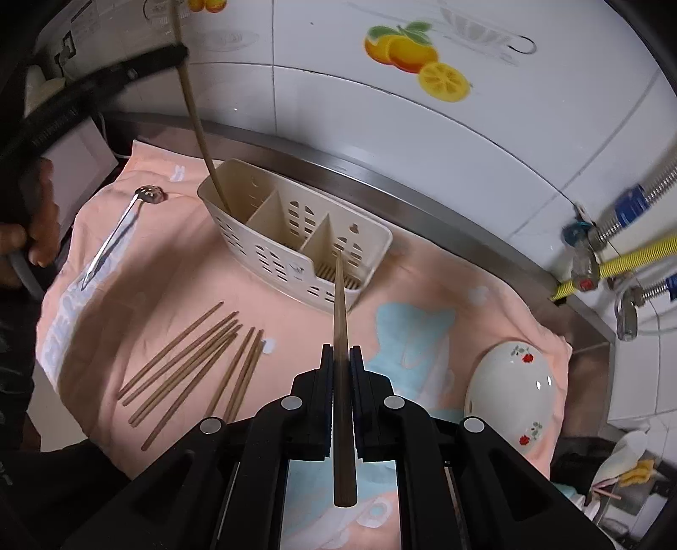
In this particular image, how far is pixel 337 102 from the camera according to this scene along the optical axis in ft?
0.731

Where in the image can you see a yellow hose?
(626, 258)

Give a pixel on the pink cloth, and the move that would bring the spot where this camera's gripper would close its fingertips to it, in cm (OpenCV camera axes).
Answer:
(178,292), offset (-23.2, -3.0, 19.8)

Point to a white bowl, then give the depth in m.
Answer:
(510,398), 0.312 m

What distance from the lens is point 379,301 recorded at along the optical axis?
0.357m

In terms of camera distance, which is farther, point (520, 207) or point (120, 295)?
point (120, 295)

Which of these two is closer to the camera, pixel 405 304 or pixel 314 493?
pixel 314 493

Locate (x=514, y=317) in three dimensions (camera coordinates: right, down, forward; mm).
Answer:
(261, 44, 319)

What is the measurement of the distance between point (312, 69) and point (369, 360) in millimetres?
348

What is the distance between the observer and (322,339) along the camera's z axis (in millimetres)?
331

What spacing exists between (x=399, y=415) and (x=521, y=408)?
385 millimetres

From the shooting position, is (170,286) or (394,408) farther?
(170,286)

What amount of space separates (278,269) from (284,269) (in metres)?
0.015

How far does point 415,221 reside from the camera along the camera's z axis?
0.299 metres

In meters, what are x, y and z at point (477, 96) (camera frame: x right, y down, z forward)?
(0.119, -0.163, 0.153)

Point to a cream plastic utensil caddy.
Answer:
(296, 241)

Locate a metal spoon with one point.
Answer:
[149, 194]

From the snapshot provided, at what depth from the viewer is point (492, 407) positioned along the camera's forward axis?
1.004 ft

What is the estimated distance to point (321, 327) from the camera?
1.105ft

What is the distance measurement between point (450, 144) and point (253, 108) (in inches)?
9.62

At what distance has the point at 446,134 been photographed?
20.5 cm

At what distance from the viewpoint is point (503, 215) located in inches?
9.82

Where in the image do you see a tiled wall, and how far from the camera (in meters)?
(381, 106), 0.209 meters
